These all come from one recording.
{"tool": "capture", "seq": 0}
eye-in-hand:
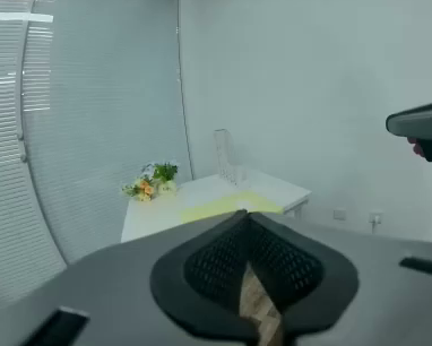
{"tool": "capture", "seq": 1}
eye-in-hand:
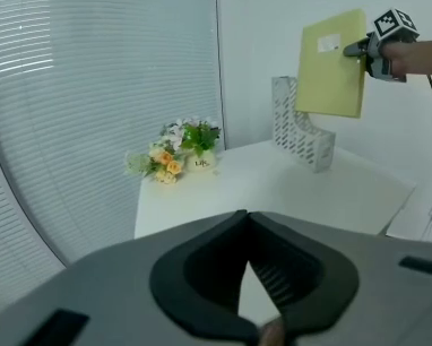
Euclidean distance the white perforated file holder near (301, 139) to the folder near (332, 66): 26.7 centimeters
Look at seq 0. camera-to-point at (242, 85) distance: 123.8 centimeters
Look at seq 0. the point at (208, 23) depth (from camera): 126.7 centimeters
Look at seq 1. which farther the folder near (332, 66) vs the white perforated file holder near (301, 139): the white perforated file holder
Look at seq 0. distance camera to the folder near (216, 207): 70.1 centimeters
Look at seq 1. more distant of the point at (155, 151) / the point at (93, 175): the point at (93, 175)
